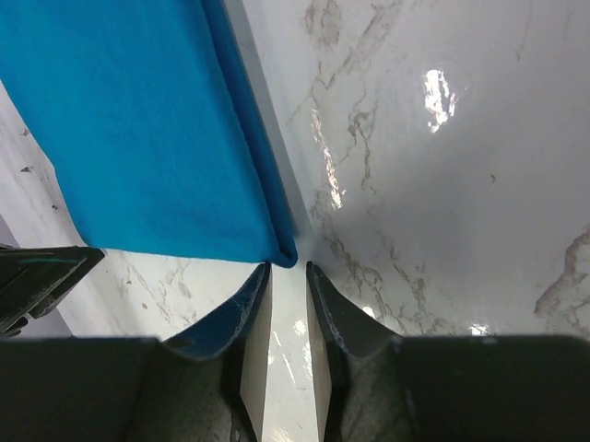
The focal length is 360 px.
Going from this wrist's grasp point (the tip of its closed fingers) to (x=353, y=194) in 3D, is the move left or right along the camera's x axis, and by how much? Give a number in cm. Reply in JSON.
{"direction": "right", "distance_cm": 2.2}

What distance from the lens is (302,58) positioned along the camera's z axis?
11.2cm

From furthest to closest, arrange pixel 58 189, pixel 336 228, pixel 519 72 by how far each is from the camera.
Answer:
pixel 58 189
pixel 336 228
pixel 519 72

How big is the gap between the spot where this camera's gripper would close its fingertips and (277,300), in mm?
36

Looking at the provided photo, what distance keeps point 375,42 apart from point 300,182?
0.055 meters

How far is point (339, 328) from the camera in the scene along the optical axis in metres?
0.084

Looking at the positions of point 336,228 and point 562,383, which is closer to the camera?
point 562,383

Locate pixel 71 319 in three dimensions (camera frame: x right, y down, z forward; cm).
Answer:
(-36.0, 15.8, 57.9)

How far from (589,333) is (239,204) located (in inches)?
4.61

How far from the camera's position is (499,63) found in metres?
0.081

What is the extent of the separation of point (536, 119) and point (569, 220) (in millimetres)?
26

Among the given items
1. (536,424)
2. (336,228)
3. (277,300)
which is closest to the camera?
(536,424)

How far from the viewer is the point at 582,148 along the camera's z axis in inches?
3.07

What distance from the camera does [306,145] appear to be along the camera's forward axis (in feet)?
0.412

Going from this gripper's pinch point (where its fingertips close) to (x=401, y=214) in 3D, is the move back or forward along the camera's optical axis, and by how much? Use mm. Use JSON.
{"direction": "back", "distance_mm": 35}

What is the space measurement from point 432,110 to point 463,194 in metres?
0.024

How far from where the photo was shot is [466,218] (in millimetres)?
101

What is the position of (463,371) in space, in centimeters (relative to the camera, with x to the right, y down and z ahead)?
(1.5, 1.3, 3.1)

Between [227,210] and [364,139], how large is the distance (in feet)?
0.218

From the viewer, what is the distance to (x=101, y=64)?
163 mm

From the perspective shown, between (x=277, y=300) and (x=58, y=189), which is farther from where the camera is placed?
(x=58, y=189)

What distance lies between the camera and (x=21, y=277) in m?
0.263

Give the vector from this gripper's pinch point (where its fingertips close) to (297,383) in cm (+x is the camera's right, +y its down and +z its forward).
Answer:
(0.4, 7.1, 5.4)

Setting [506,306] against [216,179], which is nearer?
[506,306]

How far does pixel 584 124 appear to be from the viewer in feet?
0.250

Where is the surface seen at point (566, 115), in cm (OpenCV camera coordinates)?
(5.9, -2.3, 7.7)

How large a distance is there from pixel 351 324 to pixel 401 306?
2.07 inches
